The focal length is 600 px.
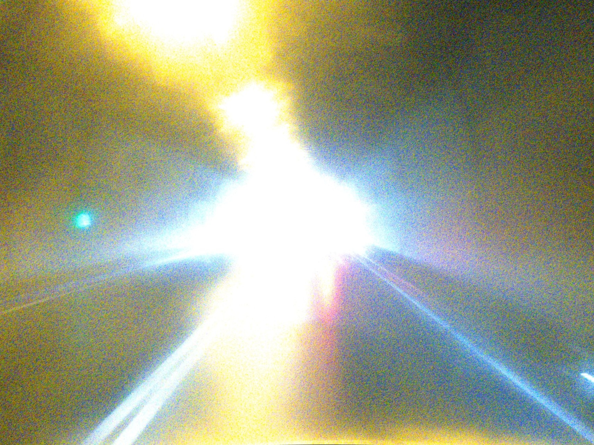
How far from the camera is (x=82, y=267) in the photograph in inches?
680

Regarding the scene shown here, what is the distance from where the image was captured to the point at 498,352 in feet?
22.7

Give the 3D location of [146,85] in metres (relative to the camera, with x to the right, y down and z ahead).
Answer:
(-3.99, -3.49, 16.16)

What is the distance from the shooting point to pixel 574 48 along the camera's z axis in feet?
26.3

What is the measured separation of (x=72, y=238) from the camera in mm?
16985

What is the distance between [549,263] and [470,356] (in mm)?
3261

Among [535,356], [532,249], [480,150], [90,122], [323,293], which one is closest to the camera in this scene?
[535,356]

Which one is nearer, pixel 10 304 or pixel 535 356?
pixel 535 356

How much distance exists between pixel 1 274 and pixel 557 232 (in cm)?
1113

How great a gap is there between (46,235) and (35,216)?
2.24 ft

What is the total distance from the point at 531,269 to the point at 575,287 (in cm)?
170

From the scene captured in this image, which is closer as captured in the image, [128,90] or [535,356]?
[535,356]

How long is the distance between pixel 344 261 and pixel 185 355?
62.1 feet

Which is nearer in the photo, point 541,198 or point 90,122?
point 541,198

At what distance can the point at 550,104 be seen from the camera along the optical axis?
359 inches

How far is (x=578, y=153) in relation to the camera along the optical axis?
27.1 feet

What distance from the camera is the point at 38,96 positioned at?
13956mm

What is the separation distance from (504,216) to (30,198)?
10758 mm

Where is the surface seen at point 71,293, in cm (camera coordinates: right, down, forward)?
(-471, 141, 1277)

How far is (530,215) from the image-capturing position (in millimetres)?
10359

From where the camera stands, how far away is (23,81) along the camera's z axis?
516 inches

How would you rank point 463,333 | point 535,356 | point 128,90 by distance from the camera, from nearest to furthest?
point 535,356, point 463,333, point 128,90

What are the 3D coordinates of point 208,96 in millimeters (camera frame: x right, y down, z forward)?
(-2607, -3540, 17769)
